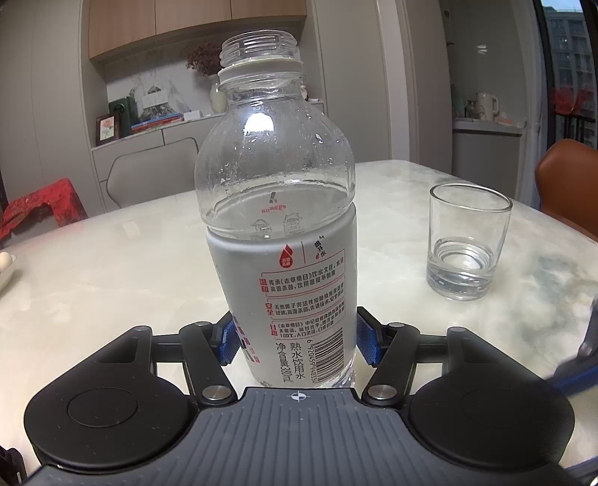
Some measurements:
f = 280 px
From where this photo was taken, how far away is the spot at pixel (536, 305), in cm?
Close to 17.6 cm.

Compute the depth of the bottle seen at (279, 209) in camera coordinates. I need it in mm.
It's 80 mm away.

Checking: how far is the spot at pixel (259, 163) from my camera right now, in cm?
It's about 7.7 cm away.

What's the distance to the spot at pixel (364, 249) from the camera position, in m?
Looks like 0.306 m.

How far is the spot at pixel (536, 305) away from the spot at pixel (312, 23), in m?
It's about 1.564 m.

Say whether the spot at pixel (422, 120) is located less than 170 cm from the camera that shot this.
yes

